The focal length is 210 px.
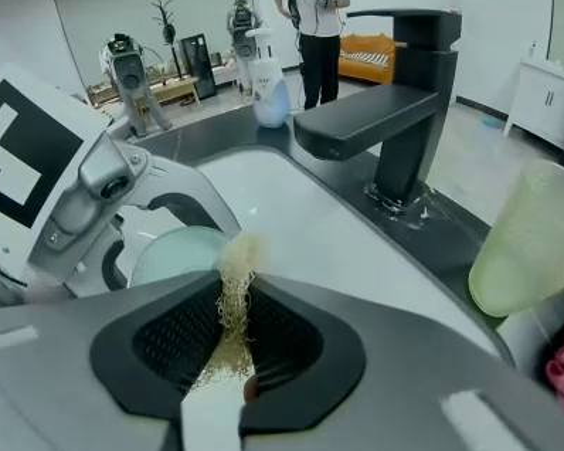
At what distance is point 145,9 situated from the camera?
179.2cm

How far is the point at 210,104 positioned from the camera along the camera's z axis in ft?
8.815

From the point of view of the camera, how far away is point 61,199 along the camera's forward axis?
0.073 meters

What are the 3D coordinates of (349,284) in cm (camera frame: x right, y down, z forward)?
(6.3, 5.5, 20.6)

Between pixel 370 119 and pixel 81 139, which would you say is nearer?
pixel 81 139

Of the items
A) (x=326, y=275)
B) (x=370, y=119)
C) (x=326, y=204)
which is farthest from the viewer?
(x=326, y=204)

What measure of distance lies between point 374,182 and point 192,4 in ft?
13.785

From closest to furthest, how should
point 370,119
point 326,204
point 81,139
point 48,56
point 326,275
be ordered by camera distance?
1. point 81,139
2. point 370,119
3. point 326,275
4. point 326,204
5. point 48,56

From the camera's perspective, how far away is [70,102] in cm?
5.7

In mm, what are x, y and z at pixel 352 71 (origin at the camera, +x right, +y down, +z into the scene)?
(1120, -2122, 2580)

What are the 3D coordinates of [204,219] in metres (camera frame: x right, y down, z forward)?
(-0.057, -0.003, 0.155)

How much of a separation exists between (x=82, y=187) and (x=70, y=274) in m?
0.054

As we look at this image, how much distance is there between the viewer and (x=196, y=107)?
2.670m

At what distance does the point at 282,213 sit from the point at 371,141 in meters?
0.171

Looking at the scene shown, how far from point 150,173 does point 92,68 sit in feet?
13.928

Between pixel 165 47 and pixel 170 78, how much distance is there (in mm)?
625

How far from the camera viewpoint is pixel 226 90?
3012mm

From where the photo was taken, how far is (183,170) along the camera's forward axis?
13.5cm

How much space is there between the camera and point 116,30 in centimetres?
180.1

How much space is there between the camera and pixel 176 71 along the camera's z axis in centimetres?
256.0

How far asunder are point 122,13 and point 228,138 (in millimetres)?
4041

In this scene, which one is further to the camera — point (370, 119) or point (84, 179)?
point (370, 119)
